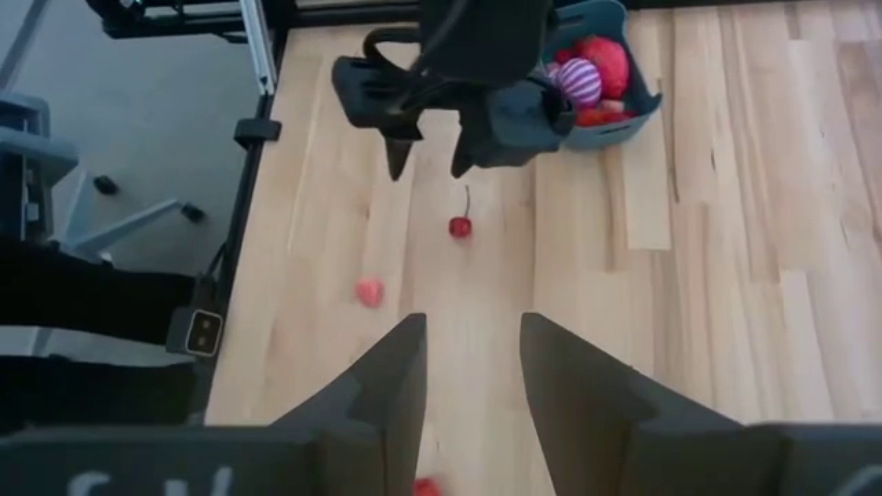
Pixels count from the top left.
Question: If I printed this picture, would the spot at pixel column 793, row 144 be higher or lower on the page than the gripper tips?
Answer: The spot at pixel column 793, row 144 is higher in the picture.

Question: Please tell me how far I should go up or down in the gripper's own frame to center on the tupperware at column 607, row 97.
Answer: Move 4.4 cm up.

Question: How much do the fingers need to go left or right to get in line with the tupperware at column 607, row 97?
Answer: 17.2 cm right, roughly.

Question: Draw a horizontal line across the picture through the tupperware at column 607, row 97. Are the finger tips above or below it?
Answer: In the picture, the finger tips are below the tupperware at column 607, row 97.

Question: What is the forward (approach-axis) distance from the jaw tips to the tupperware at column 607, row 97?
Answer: About 41.2 cm.

